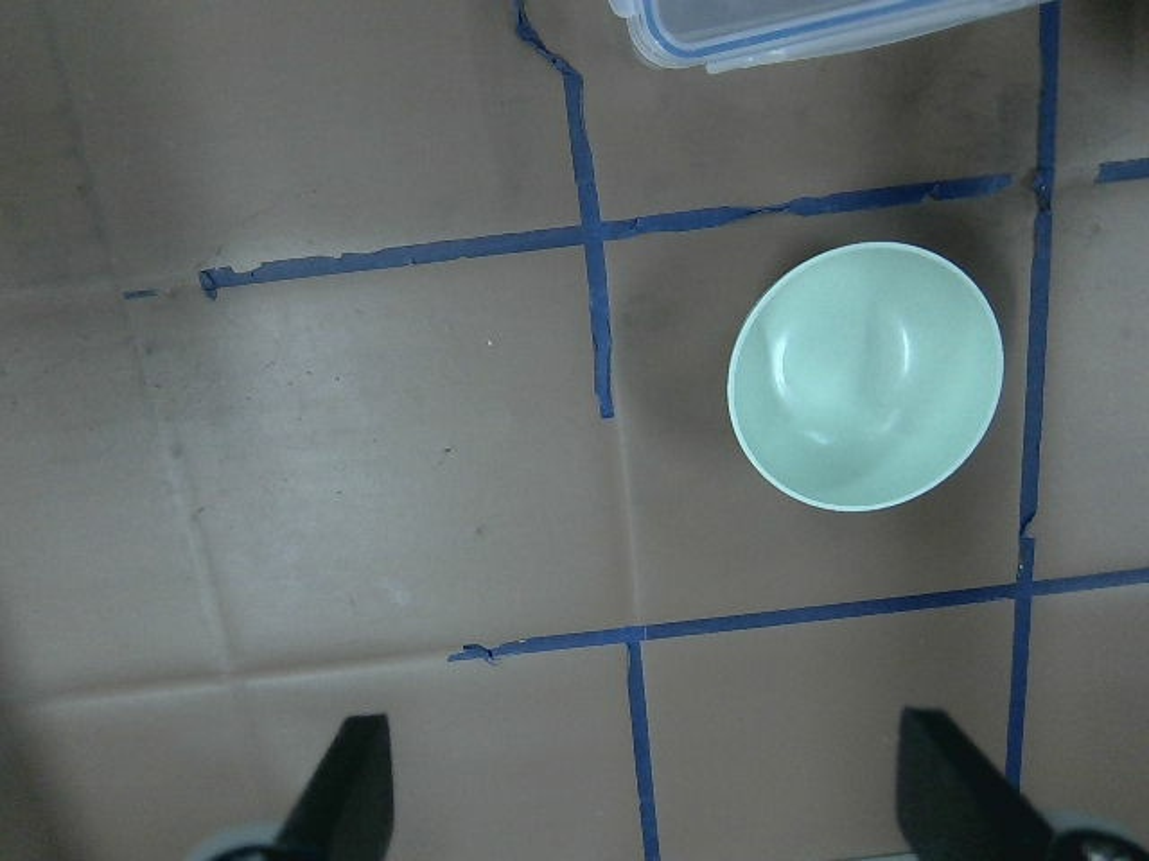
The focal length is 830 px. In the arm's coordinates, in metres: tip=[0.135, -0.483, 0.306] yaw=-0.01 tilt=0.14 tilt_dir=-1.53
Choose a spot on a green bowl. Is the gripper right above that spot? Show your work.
Green bowl: at (864, 384)
Where the gripper would land: (596, 406)
Offset right in the image: about 0.147 m
Offset up in the image: about 0.010 m
Image right, in the arm's axes = (cos(yaw), sin(yaw)) = (cos(-0.01), sin(-0.01)) = (1.000, -0.010)
Image up, in the arm's axes = (-sin(yaw), cos(yaw)) = (0.010, 1.000)
Move = offset right * image right + offset up * image up = 0.147 * (1.000, -0.010) + 0.010 * (0.010, 1.000) = (0.147, 0.009) m
Goal = tip + move = (0.135, -0.483) + (0.147, 0.009) = (0.282, -0.474) m
Distance to move = sqrt(0.147^2 + 0.009^2) = 0.147 m
Lined up (within 0.02 m)? 0.147 >= 0.02, so no
